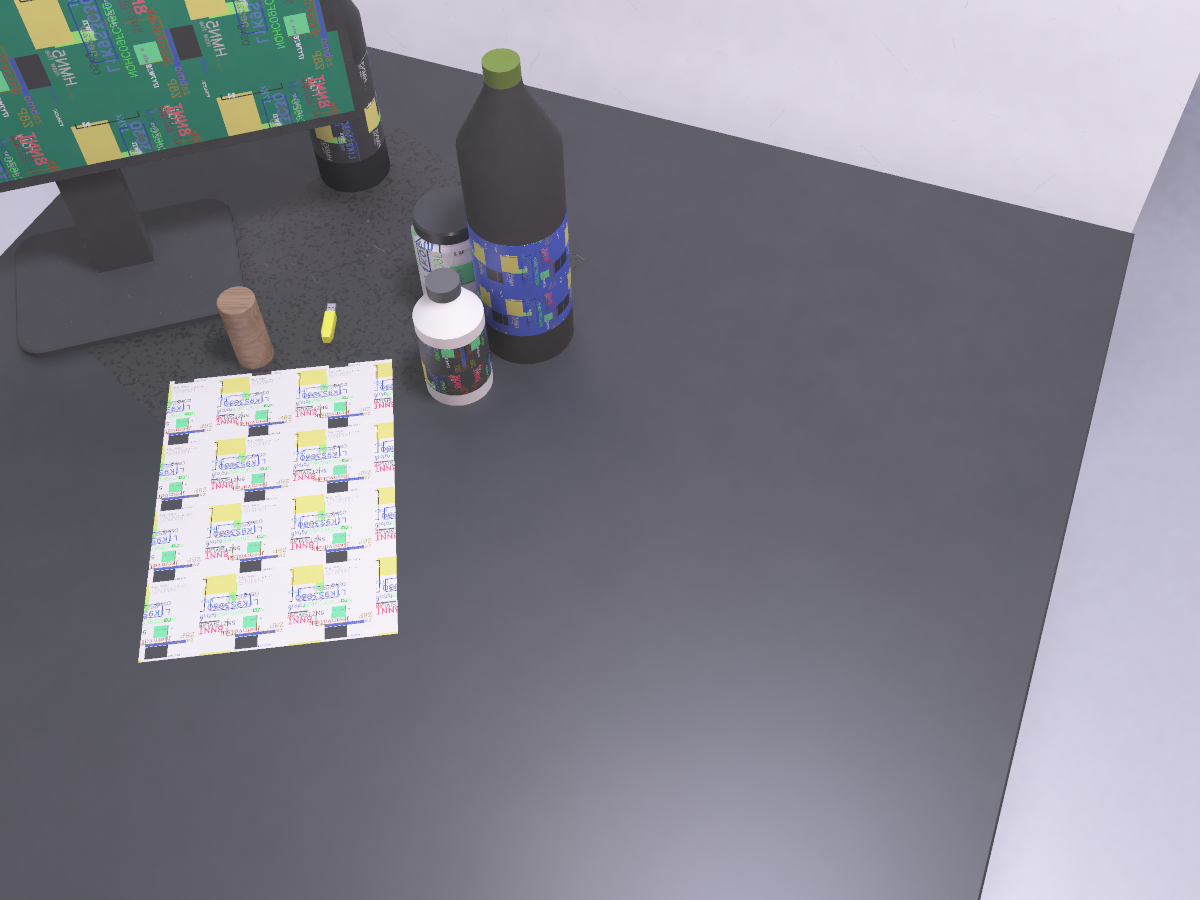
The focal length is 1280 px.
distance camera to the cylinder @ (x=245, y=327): 1.17 m.
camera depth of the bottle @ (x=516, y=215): 1.06 m.
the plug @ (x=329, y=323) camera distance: 1.23 m.
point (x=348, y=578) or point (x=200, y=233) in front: Point (x=348, y=578).
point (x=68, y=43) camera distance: 1.08 m.
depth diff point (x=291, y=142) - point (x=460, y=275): 0.22 m.
